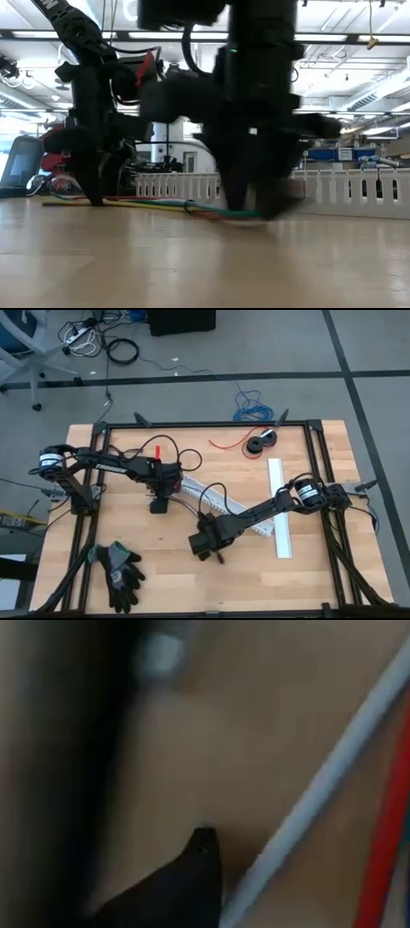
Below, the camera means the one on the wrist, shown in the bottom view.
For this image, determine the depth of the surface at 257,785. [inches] 4.2in
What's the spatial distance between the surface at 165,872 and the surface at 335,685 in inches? 1.9in
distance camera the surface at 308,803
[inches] 4.1in
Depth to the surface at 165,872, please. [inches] 3.6in
